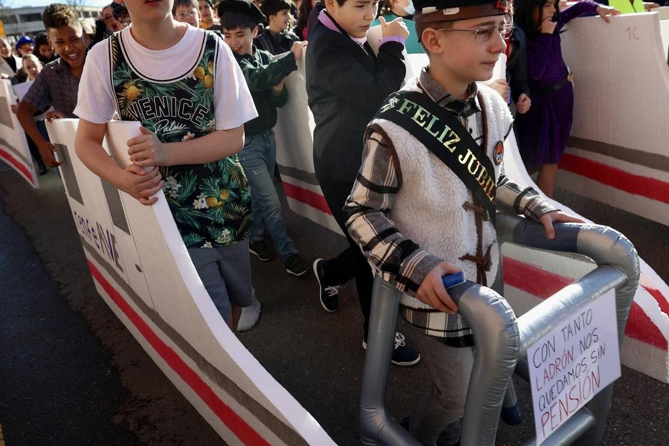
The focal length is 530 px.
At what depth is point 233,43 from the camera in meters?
3.87

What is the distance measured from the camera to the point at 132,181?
1.97 meters

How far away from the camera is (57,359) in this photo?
3.37 metres

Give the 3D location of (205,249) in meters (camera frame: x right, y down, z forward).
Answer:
(-0.58, 0.11, 2.30)

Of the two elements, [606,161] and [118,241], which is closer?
[118,241]

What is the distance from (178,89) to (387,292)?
118 cm

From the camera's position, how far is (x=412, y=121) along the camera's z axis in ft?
5.25

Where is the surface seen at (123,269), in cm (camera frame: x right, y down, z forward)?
(-122, 27, 297)

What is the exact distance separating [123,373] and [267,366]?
2.97 feet

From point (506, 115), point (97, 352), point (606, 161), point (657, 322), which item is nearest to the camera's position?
point (506, 115)

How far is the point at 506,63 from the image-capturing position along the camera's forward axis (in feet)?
12.1

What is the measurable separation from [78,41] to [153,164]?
305 centimetres

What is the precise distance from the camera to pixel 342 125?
272cm

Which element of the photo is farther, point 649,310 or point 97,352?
point 97,352

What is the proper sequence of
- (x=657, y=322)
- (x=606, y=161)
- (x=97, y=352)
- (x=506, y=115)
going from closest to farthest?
(x=506, y=115) < (x=657, y=322) < (x=97, y=352) < (x=606, y=161)

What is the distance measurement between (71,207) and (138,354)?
3.99ft

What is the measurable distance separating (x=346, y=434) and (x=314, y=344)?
0.80 m

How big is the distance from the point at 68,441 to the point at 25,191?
6051 millimetres

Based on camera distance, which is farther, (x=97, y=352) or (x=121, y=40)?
(x=97, y=352)

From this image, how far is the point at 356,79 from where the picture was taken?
99.1 inches

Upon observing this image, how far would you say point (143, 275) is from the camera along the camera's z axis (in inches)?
103

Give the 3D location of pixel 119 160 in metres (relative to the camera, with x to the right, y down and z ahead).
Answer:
(-0.87, -0.25, 2.09)

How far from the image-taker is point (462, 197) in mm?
1673
